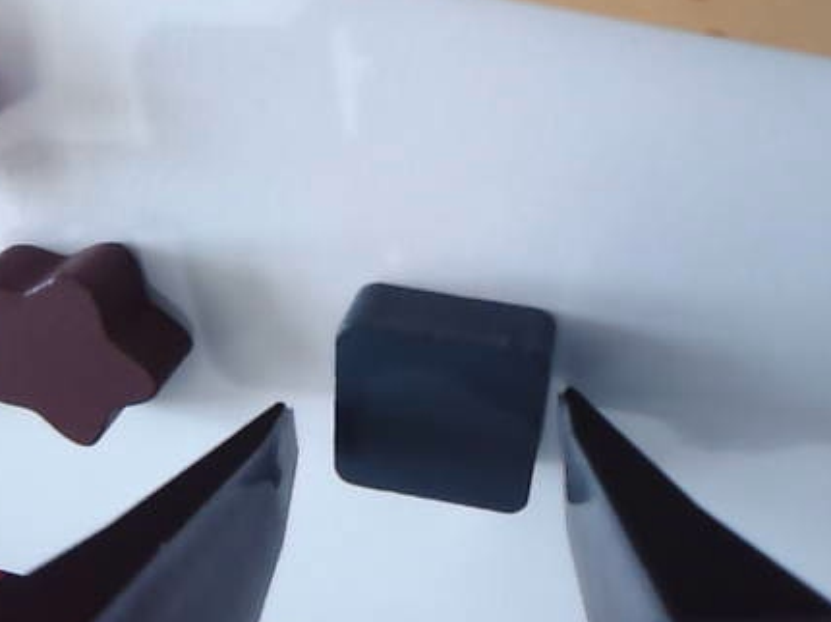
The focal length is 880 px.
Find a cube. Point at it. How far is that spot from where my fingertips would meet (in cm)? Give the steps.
Where the fingertips would meet: pixel (424, 422), depth ≈ 13.7 cm
Cube: pixel (441, 395), depth ≈ 13.3 cm
Forward = object depth − fingertip depth = 13.3 − 13.7 = -0.4 cm
Right of the fingertips ≈ 0.3 cm
Down from the fingertips ≈ -0.5 cm
Total distance = √(forward² + right² + down²) = √((-0.4)² + 0.3² + (-0.5)²) = 0.7 cm
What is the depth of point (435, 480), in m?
0.141
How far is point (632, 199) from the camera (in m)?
0.123
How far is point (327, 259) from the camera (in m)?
0.138
